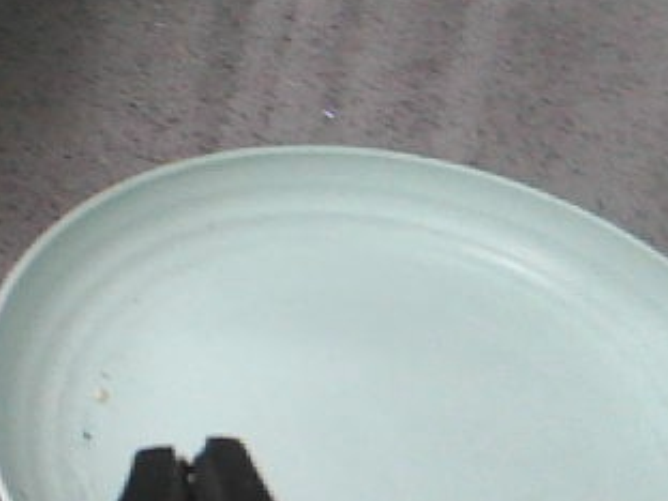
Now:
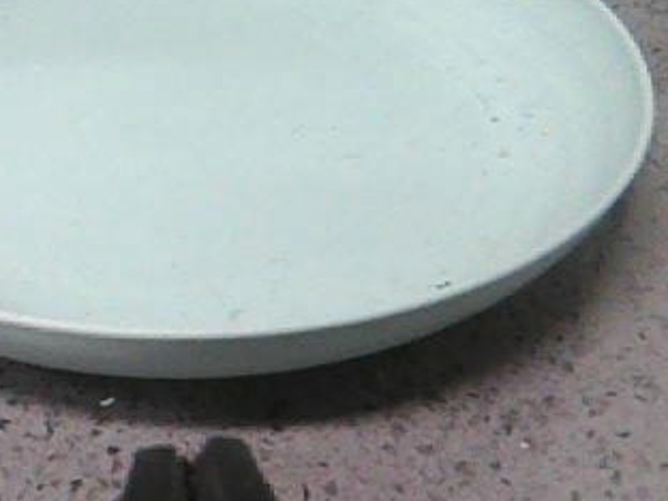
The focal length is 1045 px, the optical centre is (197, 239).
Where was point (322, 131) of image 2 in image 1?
[505, 462]
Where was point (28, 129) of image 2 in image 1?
[235, 414]
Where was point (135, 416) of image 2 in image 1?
out of view
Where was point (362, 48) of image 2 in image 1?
[551, 363]
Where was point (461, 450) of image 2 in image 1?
out of view
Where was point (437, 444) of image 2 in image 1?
out of view
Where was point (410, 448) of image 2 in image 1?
out of view
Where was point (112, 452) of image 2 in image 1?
out of view
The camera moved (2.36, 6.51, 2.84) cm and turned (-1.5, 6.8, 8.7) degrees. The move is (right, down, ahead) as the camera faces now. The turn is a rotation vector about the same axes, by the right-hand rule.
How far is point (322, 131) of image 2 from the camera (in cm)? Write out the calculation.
Match in image 1: (505, 462)
Lens distortion: small
Without the rotation = (505, 462) rotated by (1.5, -6.8, -8.7) degrees = (400, 389)
Disparity in y = 389 - 131 = 258 px
Pixels from centre = 389 - 239 = 150 px
Depth = (focal length * move down - pixels from centre * move ahead) / disparity = (1045 * 6.51 - 150 * 2.84) / 258 = (6802.95 - 426) / 258 = 6376.95 / 258 = 24.7 cm
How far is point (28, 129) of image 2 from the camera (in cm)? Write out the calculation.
Match in image 1: (235, 414)
Lens distortion: small
Without the rotation = (235, 414) rotated by (1.5, -6.8, -8.7) degrees = (135, 388)
Disparity in y = 388 - 129 = 259 px
Pixels from centre = 388 - 239 = 149 px
Depth = (focal length * move down - pixels from centre * move ahead) / disparity = (1045 * 6.51 - 149 * 2.84) / 259 = (6802.95 - 423.16) / 259 = 6379.79 / 259 = 24.6 cm
